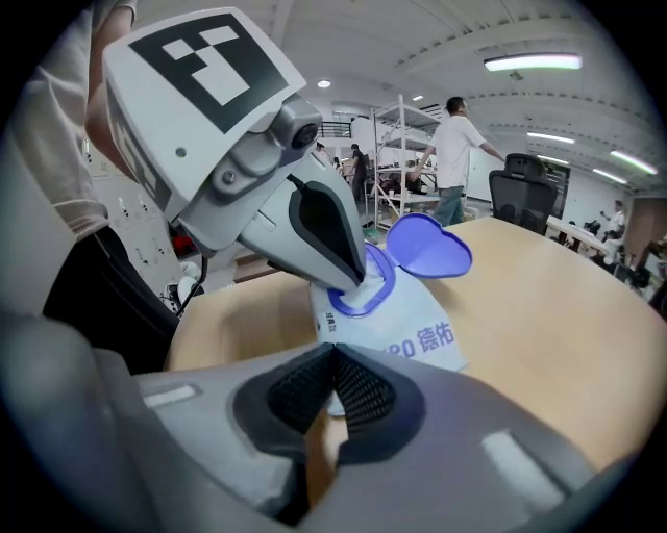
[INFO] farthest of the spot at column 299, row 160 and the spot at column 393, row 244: spot at column 393, row 244
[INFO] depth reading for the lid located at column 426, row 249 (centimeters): 16.4
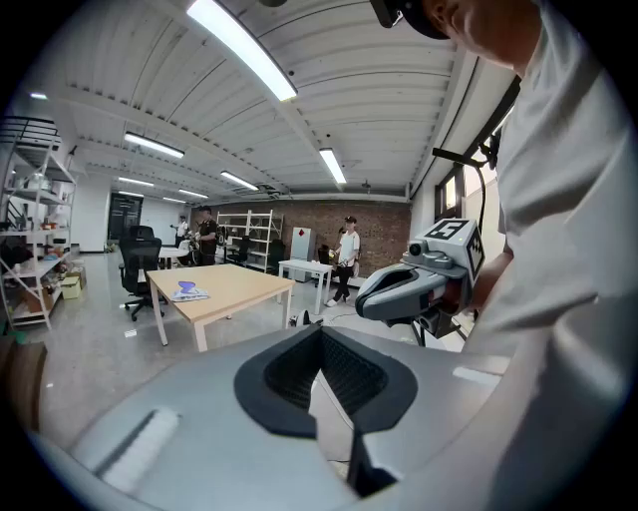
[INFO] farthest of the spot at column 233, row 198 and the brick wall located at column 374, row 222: spot at column 233, row 198
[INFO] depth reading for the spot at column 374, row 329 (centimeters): 211.8
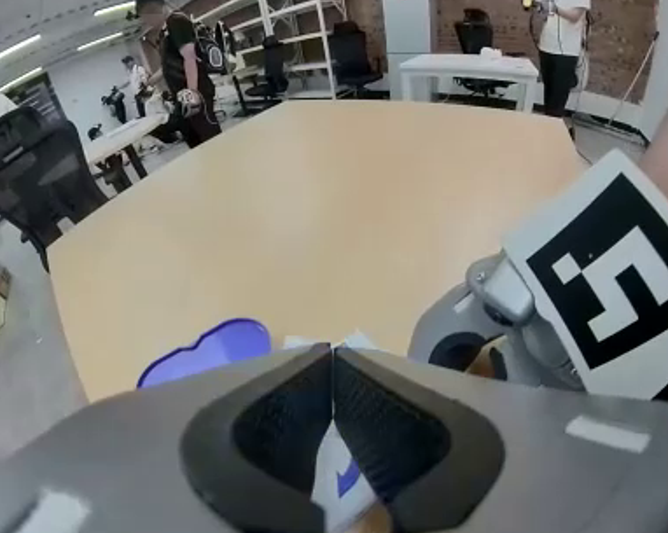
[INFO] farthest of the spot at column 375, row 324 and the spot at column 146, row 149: spot at column 146, row 149
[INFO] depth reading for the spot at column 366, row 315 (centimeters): 28.0
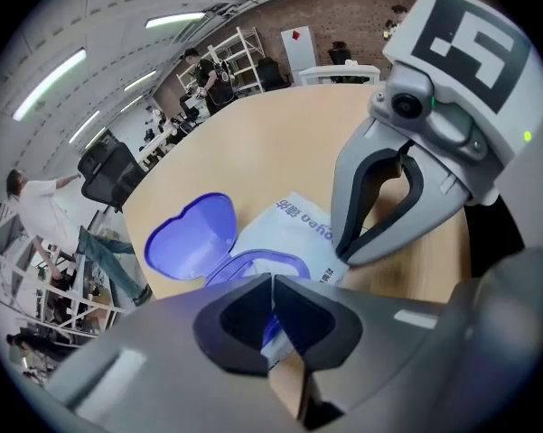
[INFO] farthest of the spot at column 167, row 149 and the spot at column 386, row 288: spot at column 167, row 149
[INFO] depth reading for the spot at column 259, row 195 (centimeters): 22.5
